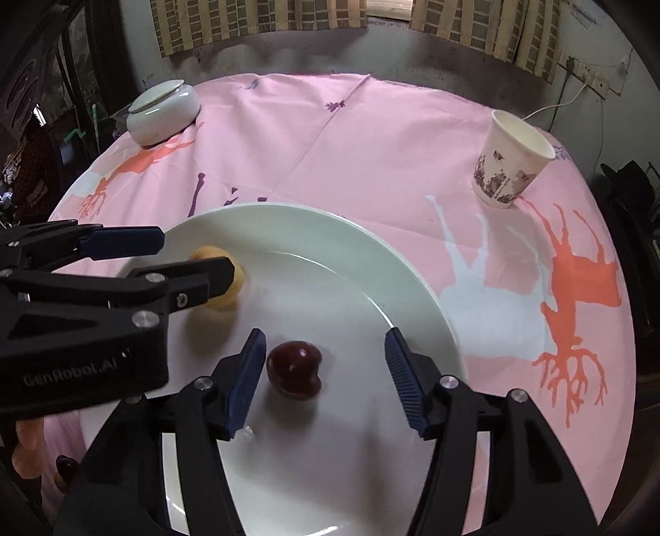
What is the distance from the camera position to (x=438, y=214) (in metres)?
0.205

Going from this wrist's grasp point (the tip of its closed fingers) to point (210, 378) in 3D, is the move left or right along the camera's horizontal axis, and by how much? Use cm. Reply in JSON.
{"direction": "left", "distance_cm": 4.1}

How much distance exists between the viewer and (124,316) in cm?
4.6

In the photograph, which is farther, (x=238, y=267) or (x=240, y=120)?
(x=240, y=120)

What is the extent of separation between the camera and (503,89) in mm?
539

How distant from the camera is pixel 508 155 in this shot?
15.9cm

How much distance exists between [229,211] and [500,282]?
0.697ft

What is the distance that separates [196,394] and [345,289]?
10.9 centimetres

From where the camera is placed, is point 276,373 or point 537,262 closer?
point 276,373

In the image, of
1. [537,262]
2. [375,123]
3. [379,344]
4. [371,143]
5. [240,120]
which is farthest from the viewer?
[240,120]

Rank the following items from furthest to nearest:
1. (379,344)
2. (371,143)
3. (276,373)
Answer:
(371,143)
(379,344)
(276,373)

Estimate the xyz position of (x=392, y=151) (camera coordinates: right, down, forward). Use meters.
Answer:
(0.073, -0.131, 0.253)

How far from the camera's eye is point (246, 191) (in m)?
0.229

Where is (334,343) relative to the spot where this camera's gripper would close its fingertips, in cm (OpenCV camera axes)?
(0.3, 0.8, 1.8)

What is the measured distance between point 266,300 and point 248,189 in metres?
0.124

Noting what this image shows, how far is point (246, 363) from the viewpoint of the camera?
9.0cm

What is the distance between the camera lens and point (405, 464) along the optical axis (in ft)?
0.348

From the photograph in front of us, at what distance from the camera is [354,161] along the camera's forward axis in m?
0.245

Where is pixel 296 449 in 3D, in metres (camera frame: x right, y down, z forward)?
(-0.017, 0.102, 0.117)

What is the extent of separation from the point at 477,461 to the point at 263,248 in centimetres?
20.5

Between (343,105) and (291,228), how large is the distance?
0.250 m

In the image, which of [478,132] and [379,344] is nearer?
[379,344]

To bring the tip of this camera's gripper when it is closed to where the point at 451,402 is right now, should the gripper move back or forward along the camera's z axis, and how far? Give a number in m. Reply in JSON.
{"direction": "back", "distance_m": 0.065}

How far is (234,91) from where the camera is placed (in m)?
0.380

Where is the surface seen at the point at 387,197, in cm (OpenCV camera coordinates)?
(5.4, -6.4, 21.7)

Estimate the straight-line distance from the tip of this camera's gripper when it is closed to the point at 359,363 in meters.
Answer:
0.028

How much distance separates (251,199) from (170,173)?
14.3 centimetres
